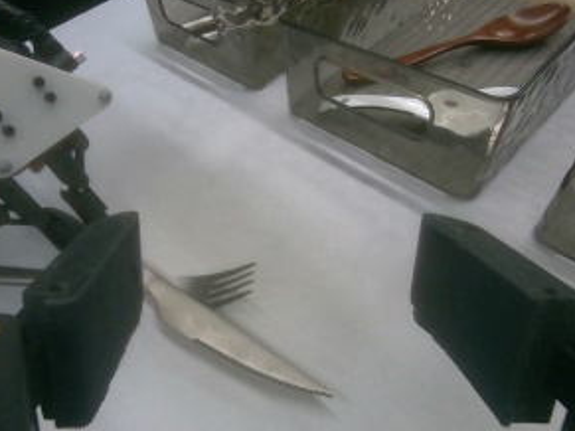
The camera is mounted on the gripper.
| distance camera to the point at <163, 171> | 31 centimetres |
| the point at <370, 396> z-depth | 21 centimetres |
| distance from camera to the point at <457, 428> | 20 centimetres |
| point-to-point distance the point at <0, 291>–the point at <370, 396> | 23 centimetres |
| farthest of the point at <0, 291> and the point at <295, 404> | the point at <0, 291> |
